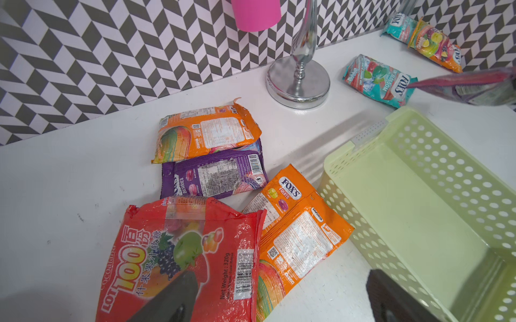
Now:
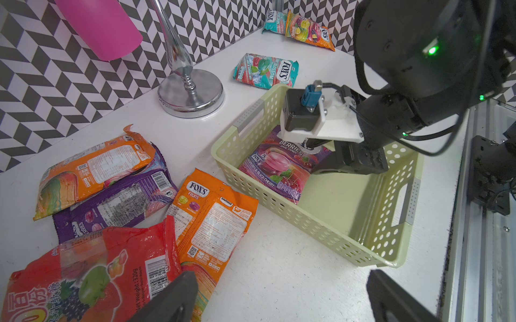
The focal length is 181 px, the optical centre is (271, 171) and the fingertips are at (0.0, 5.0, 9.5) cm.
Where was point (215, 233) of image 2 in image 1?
[297, 243]
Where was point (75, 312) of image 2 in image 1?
[167, 268]
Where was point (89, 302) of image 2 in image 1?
[181, 264]
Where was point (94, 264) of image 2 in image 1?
[191, 229]
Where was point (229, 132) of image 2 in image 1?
[346, 147]
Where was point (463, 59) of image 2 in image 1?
out of view
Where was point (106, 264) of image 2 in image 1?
[202, 234]
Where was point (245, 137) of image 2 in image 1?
[352, 153]
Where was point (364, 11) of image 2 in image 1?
out of view
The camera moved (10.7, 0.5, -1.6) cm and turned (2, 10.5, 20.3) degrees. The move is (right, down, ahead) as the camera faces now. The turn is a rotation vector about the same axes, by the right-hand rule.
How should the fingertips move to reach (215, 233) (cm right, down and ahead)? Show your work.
In image 1: (297, 243)
Lens distortion: small
With the camera's turn undone = (297, 243) rotated by (-2, -10.5, -20.3) degrees = (289, 241)
Parallax in x = 289 - 215 = 74 px
Pixels from centre = 289 - 271 = 18 px
Depth = (focal length × move right - pixels from centre × move ahead) / parallax = (181 × 10.7 - 18 × (-1.6)) / 74 = (1936.7 - (-28.8)) / 74 = 1965.5 / 74 = 26.6 cm
Right of the camera ≈ -8.4 cm
Down from the camera ≈ 8.6 cm
Offset = (right, down, depth) - fingertips = (-8.4, 8.6, 26.6) - (0.0, 5.0, 9.5) = (-8.4, 3.6, 17.1) cm
Between the fingers? no
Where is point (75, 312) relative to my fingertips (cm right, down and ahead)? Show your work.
In image 1: (167, 268)
Lens distortion: small
With the camera's turn undone = (167, 268) rotated by (-2, -10.5, -20.3) degrees = (165, 329)
Parallax in x = 165 - 75 = 90 px
Pixels from centre = 165 - 271 = -106 px
Depth = (focal length × move right - pixels from centre × move ahead) / parallax = (181 × 10.7 - (-106) × (-1.6)) / 90 = (1936.7 - 169.6) / 90 = 1767.1 / 90 = 19.6 cm
Right of the camera ≈ -21.6 cm
Down from the camera ≈ 14.3 cm
Offset = (right, down, depth) - fingertips = (-21.6, 14.3, 19.6) - (0.0, 5.0, 9.5) = (-21.6, 9.3, 10.1) cm
Between the fingers? no
